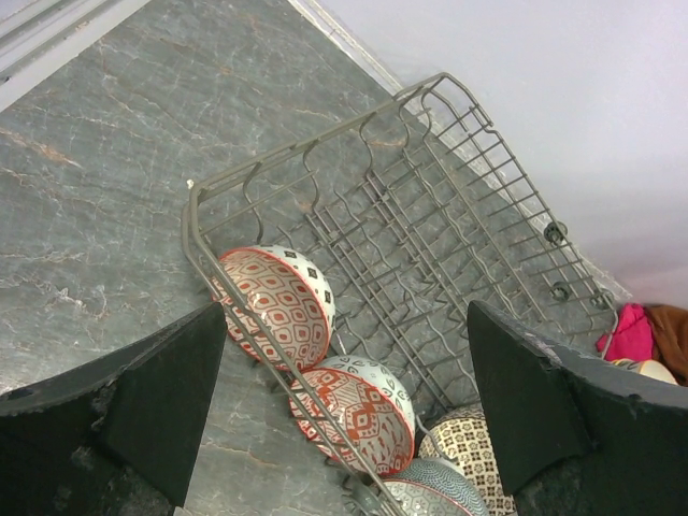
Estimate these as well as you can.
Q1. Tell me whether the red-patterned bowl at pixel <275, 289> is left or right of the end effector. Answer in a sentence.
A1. With the gripper as reference, the red-patterned bowl at pixel <275, 289> sits to the left.

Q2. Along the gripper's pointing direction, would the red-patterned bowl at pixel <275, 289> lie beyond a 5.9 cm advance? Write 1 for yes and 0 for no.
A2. 1

